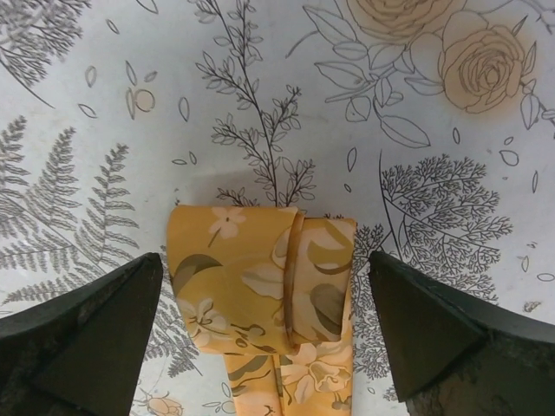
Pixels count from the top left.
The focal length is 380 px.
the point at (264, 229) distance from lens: 12 cm
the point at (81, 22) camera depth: 12 cm
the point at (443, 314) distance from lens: 9 cm
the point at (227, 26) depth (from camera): 12 cm
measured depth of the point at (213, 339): 13 cm
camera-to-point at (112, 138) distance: 14 cm
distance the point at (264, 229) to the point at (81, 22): 9 cm
